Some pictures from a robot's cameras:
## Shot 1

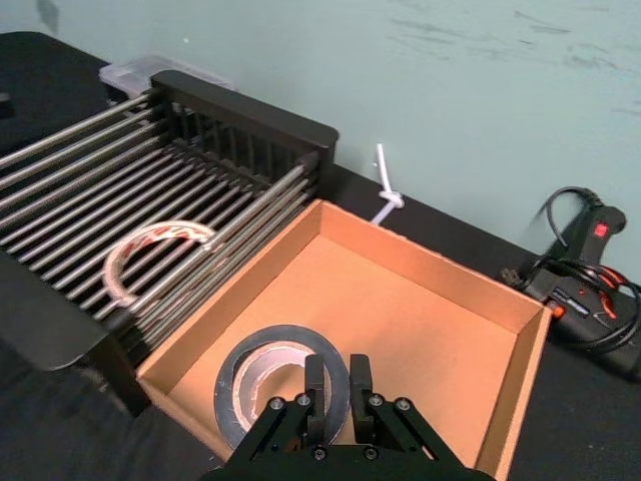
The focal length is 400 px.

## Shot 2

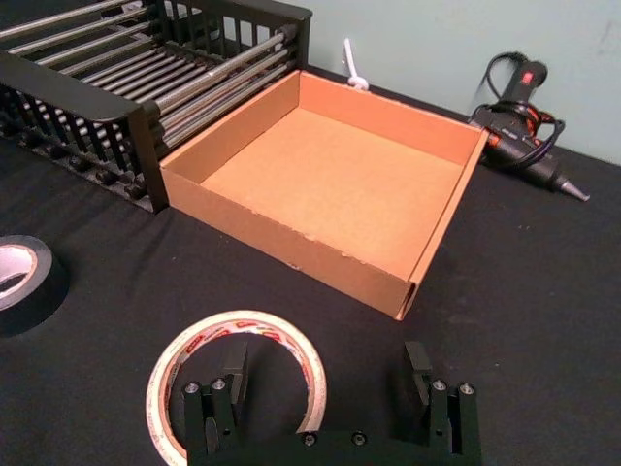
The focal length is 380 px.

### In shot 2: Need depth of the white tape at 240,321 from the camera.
9.0 inches

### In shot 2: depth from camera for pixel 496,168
14.1 inches

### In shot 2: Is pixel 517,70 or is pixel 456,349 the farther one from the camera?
pixel 517,70

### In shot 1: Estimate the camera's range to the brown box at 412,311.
12.4 inches

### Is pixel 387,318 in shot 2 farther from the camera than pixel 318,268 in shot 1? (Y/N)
N

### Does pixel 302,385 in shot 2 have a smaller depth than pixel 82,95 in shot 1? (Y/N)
Y

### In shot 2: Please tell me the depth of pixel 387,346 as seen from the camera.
9.1 inches

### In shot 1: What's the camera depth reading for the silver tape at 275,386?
10.4 inches

